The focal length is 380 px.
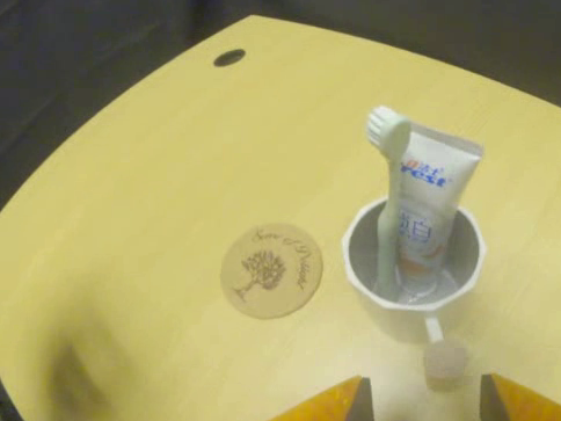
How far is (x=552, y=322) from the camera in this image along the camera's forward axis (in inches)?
8.64

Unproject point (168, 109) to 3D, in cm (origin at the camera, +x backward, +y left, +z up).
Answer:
(-55.2, 18.8, 17.2)

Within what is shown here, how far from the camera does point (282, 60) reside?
0.55 m

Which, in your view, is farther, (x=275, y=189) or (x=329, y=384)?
(x=275, y=189)

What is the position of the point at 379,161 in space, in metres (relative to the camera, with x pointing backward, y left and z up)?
(-0.369, -0.100, 0.057)

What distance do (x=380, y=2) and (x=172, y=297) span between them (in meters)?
0.53

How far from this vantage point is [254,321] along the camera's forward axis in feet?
1.02

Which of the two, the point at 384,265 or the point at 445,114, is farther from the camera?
the point at 445,114

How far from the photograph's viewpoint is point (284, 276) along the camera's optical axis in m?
0.32

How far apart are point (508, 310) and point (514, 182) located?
15.0cm

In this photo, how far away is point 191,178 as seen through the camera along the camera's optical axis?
1.439 feet

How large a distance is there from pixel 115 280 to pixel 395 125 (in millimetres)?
370

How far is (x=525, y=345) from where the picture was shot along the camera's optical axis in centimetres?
21.9

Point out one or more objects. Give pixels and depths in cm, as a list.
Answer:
- toothbrush (394, 138): 13.9 cm
- cup (408, 318): 18.8 cm
- coaster (271, 270): 33.0 cm

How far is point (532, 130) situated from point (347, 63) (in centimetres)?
28.6

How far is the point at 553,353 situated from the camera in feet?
0.68

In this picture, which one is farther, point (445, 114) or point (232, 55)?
point (232, 55)

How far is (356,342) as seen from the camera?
270mm
